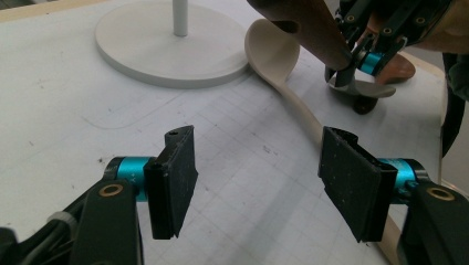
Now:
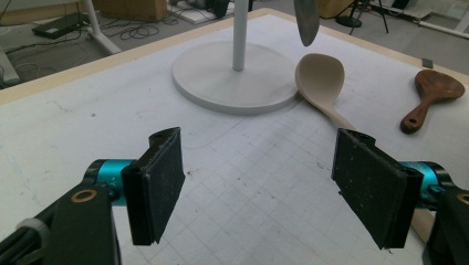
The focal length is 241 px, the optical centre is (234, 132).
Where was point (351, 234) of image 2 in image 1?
[295, 230]
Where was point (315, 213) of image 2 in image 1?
[256, 206]
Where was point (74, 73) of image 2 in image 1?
out of view
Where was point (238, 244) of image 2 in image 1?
[155, 252]
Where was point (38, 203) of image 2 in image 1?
out of view
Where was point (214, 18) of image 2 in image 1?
out of view
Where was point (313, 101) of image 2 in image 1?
[264, 75]
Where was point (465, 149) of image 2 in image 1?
[412, 131]
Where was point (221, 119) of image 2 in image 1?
[153, 93]
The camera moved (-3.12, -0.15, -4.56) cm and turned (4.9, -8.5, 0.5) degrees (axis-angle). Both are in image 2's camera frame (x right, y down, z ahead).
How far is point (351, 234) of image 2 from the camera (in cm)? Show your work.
In image 1: (295, 230)
Lens distortion: small
Without the rotation = (295, 230) rotated by (-4.9, 8.5, -0.5) degrees = (339, 260)
Shift in y = 260 - 234 = 26 px
Pixels from centre = 260 - 132 = 128 px
Depth = (focal length * move down - pixels from centre * move ahead) / shift = (241 * (-0.15) - 128 * (-4.56)) / 26 = (-36.15 - (-583.68)) / 26 = 547.53 / 26 = 21.1 cm
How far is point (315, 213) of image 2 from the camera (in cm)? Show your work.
In image 1: (256, 206)
Lens distortion: small
Without the rotation = (256, 206) rotated by (-4.9, 8.5, -0.5) degrees = (295, 231)
Shift in x = 295 - 315 = -20 px
Pixels from centre = 295 - 234 = 61 px
Depth = (focal length * move right - pixels from centre * move ahead) / shift = (241 * (-3.12) - 61 * (-4.56)) / (-20) = (-751.92 - (-278.16)) / (-20) = -473.76 / (-20) = 23.7 cm
